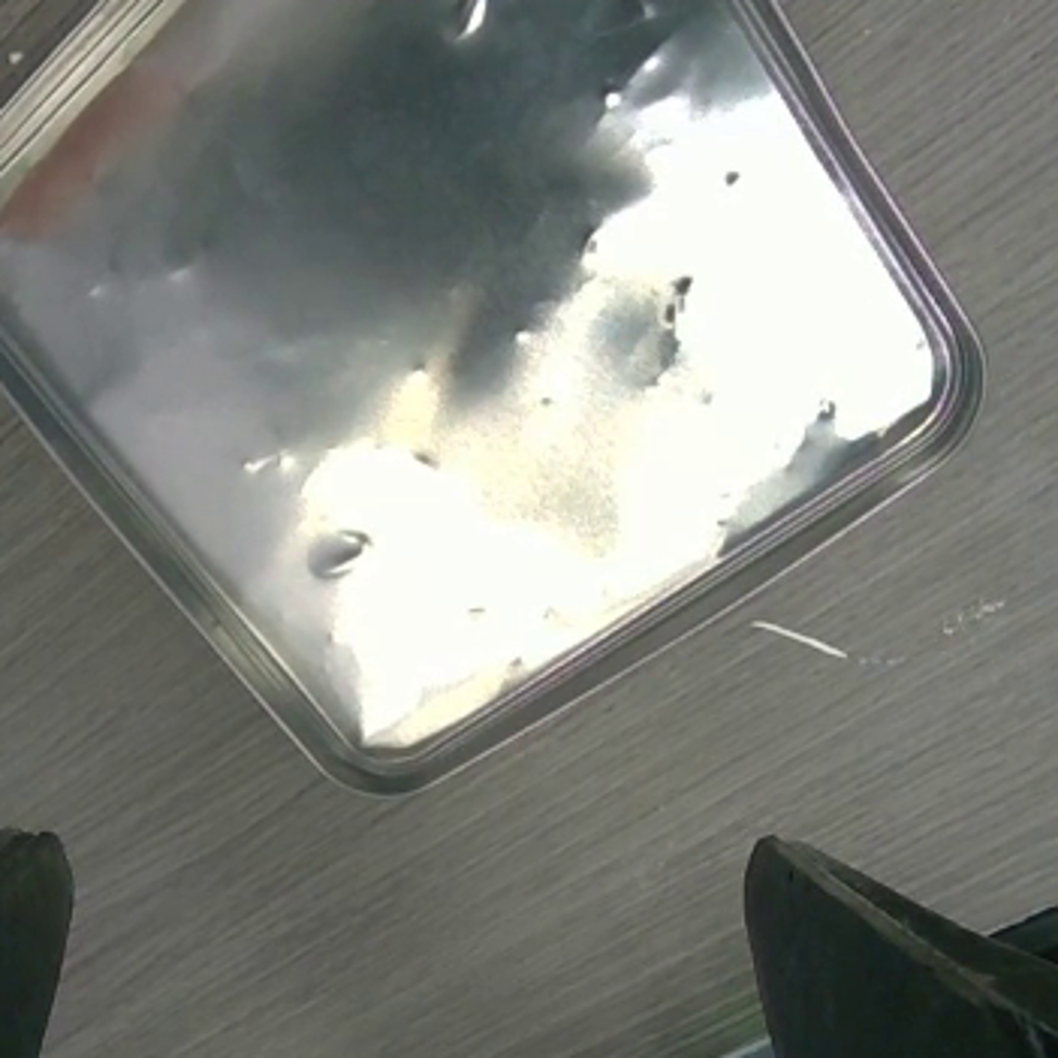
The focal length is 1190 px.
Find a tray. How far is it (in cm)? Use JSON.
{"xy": [465, 324], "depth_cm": 27.2}
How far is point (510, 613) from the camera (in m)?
0.30
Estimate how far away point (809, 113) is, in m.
0.24
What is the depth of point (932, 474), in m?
0.27
